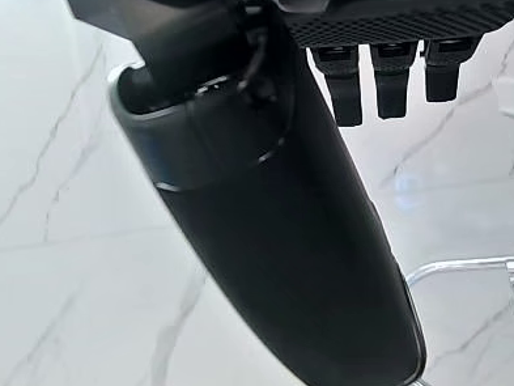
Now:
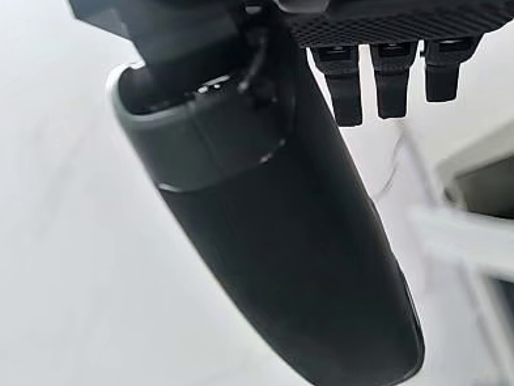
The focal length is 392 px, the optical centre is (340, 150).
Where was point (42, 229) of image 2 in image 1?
hidden
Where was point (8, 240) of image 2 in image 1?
hidden
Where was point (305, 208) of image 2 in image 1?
on the gripper
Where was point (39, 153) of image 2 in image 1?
hidden
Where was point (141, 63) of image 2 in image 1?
on the gripper
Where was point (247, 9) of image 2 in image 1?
on the gripper
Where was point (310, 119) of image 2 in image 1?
on the gripper
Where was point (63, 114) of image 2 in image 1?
out of view
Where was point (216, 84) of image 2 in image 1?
on the gripper
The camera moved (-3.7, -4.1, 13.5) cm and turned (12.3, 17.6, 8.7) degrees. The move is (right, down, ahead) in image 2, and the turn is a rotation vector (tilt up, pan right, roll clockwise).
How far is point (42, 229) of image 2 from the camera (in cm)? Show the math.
In image 1: hidden, so can't triangulate
Estimated depth ≈ 62.4 cm
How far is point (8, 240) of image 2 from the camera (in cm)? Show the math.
In image 1: hidden, so can't triangulate
Estimated depth ≈ 62.2 cm
